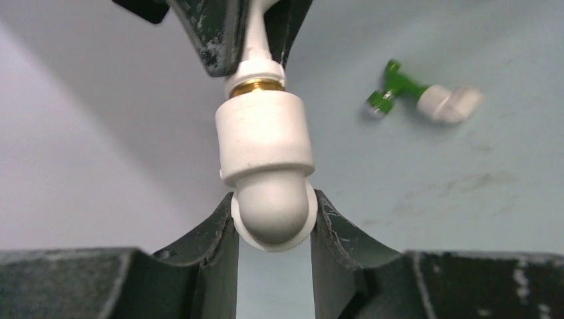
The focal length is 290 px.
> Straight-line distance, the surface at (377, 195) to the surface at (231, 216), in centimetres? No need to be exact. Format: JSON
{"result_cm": 37}
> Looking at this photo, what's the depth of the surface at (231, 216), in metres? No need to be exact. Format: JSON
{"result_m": 0.11}
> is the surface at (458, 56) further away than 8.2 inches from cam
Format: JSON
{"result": true}
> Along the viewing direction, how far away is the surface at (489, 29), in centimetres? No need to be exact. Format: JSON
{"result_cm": 36}
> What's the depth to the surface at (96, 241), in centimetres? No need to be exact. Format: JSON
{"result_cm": 60}
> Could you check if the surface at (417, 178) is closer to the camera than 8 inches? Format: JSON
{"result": false}
